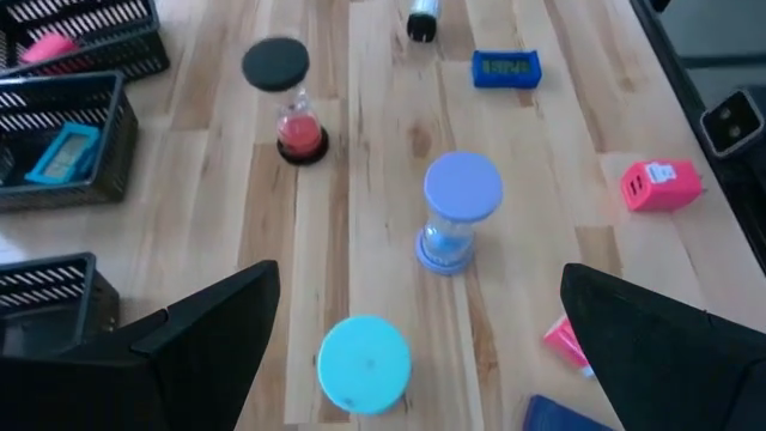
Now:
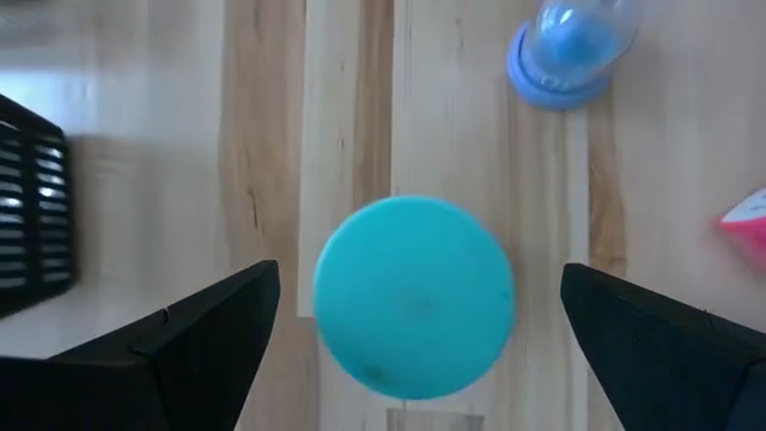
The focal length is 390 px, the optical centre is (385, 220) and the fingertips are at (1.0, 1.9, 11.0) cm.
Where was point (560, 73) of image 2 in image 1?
[442, 255]
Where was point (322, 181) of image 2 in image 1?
[304, 321]
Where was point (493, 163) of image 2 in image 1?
[413, 307]
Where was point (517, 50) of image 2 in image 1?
[419, 243]
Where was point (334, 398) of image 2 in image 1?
out of view
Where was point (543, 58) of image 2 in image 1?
[431, 248]
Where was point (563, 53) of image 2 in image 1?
[441, 245]
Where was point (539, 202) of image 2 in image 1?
[442, 330]
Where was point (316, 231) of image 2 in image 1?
[299, 355]
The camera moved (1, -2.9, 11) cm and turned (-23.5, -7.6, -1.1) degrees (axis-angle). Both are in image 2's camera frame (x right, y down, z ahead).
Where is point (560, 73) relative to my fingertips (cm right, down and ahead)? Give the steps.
Same point in image 1: (442, 255)
Lens distortion: small
Without the rotation = (442, 255) rotated by (23.5, 7.6, 1.1) degrees = (502, 91)
Parallax in x = 502 − 560 = -58 px
Pixels from centre = 502 − 385 = 117 px
Depth = (focal length × move right − pixels from centre × move ahead) / parallax = (390 × 1 − 117 × 11) / (-58) = (390 − 1287) / (-58) = -897 / (-58) = 15.5 cm
Right of the camera = (x − centre x) × depth / focal length = (560 − 385) × 15.5 / 390 = 7.0 cm
Down from the camera = (y − centre y) × depth / focal length = (73 − 220) × 15.5 / 390 = -5.8 cm
From the fingertips = (right, down, depth) − fingertips = (7.0, -5.8, 15.5) − (1.0, 1.9, 11.0) = (6.0, -7.7, 4.5) cm
Would the fingertips close on that exact spot? no
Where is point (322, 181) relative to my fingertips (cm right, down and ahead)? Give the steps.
Same point in image 1: (304, 321)
Lens distortion: small
Without the rotation = (304, 321) rotated by (23.5, 7.6, 1.1) degrees = (358, 157)
Parallax in x = 358 − 322 = 36 px
Pixels from centre = 358 − 385 = -27 px
Depth = (focal length × move right − pixels from centre × move ahead) / parallax = (390 × 1 − (-27) × 11) / 36 = (390 − (-297)) / 36 = 687 / 36 = 19.1 cm
Right of the camera = (x − centre x) × depth / focal length = (322 − 385) × 19.1 / 390 = -3.1 cm
Down from the camera = (y − centre y) × depth / focal length = (181 − 220) × 19.1 / 390 = -1.9 cm
From the fingertips = (right, down, depth) − fingertips = (-3.1, -1.9, 19.1) − (1.0, 1.9, 11.0) = (-4.1, -3.8, 8.1) cm
Would the fingertips close on that exact spot? no
